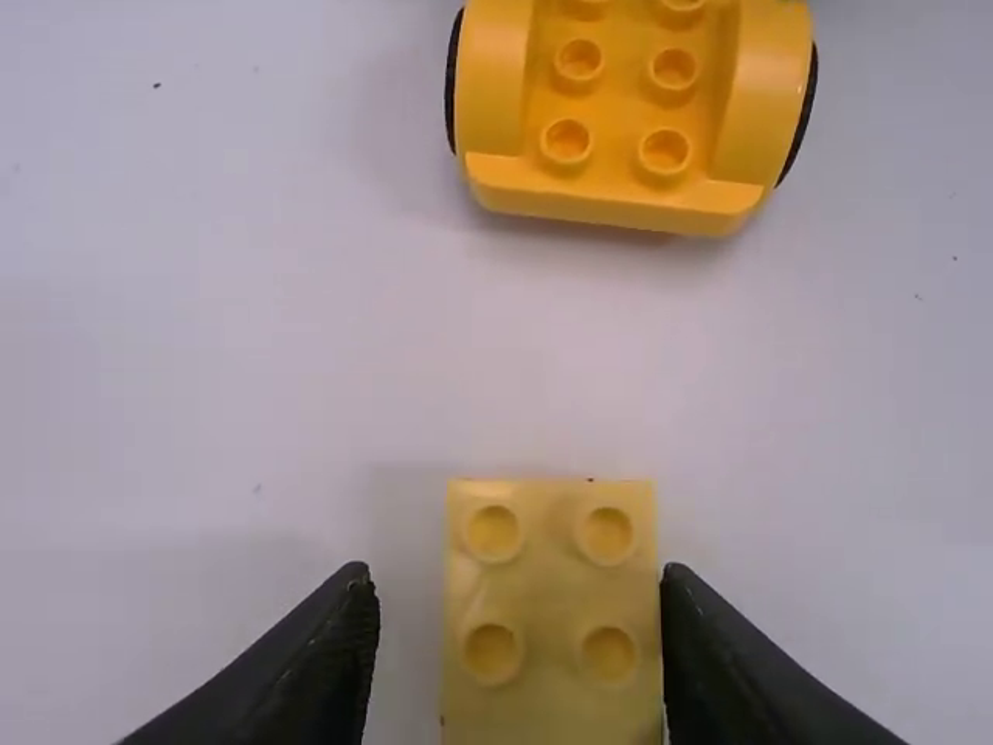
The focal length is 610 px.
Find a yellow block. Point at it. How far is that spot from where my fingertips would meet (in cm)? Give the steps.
Where the fingertips would meet: pixel (512, 598), depth ~ 9.5 cm
Yellow block: pixel (553, 643), depth ~ 8.7 cm
Forward = object depth - fingertip depth = 8.7 - 9.5 = -0.8 cm
Right of the fingertips ~ 0.6 cm
Down from the fingertips ~ 0.4 cm
Straight-line distance = sqrt(forward**2 + right**2 + down**2) = sqrt((-0.8)**2 + 0.6**2 + 0.4**2) = 1.1 cm
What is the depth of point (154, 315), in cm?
12.4
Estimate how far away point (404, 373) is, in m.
0.119
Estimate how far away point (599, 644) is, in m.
0.087
